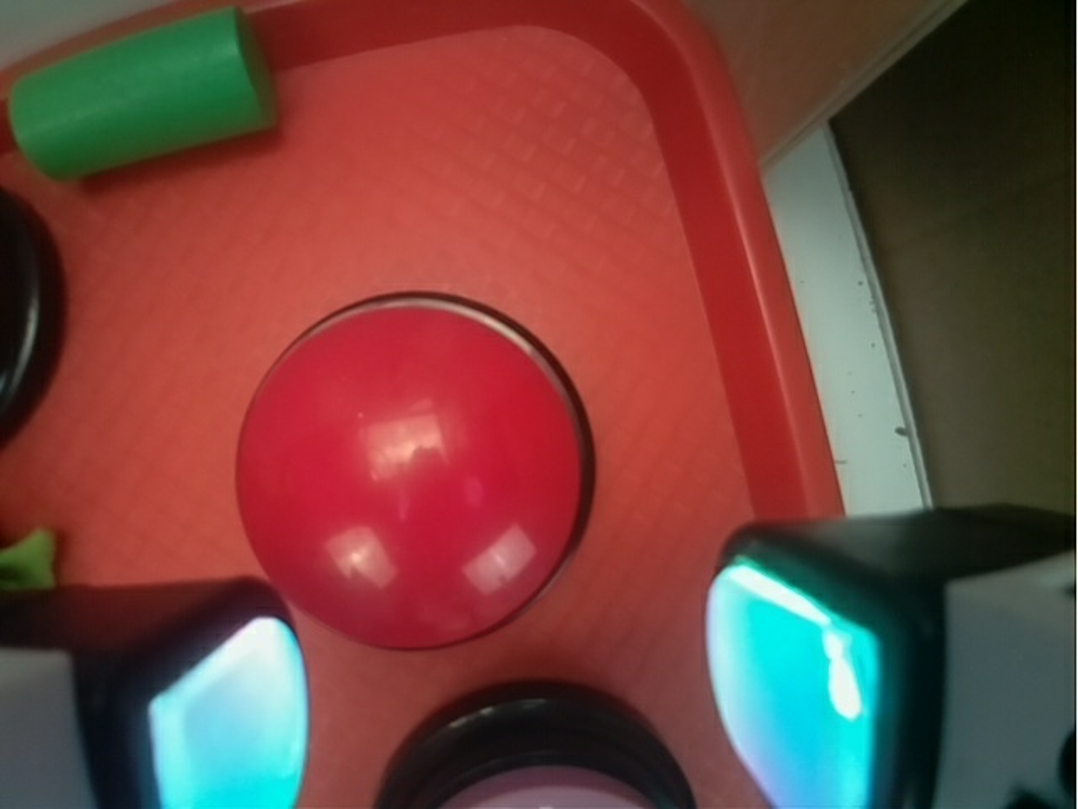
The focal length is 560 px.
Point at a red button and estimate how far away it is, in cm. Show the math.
Pixel: (413, 476)
Opposite edges: (324, 620), (503, 321)
Span in the image = √((503 − 324)² + (620 − 321)²) = 348 px
True span ≈ 7.4 cm
Depth = focal length × true span ÷ span in the image = 560 × 7.4 ÷ 348 = 11.9 cm
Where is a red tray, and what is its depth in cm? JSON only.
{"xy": [536, 159], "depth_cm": 15.5}
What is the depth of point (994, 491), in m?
0.142
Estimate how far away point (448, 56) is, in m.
0.154
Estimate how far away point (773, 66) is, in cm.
12.6
